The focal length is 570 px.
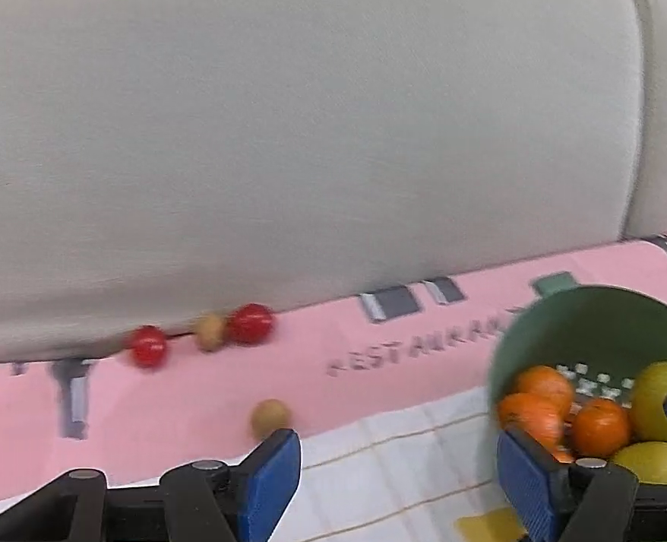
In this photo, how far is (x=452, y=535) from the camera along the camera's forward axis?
1.059 ft

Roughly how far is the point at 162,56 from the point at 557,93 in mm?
328

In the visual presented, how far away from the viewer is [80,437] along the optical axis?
0.35m

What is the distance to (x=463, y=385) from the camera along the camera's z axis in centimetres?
40.6

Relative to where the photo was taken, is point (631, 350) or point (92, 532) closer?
point (92, 532)

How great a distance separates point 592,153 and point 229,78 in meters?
0.34

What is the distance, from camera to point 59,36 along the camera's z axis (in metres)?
0.34

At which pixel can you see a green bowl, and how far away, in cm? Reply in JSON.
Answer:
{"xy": [624, 322], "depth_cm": 38.6}

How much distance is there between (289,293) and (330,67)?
17.9 cm

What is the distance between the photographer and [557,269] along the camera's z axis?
50.8 cm

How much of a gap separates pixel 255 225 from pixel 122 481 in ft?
0.68

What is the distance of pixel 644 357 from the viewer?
0.39 m

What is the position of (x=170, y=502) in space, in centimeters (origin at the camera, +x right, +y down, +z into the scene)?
(-2.8, 3.8, 8.8)

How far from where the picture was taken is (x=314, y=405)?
0.39 meters

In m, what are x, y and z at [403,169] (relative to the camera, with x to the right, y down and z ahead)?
(0.054, -0.081, 0.445)

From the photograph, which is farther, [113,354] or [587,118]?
[587,118]

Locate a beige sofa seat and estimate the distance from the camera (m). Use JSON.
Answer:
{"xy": [244, 117], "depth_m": 0.394}

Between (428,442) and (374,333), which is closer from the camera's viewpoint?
(428,442)

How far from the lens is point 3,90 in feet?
1.11
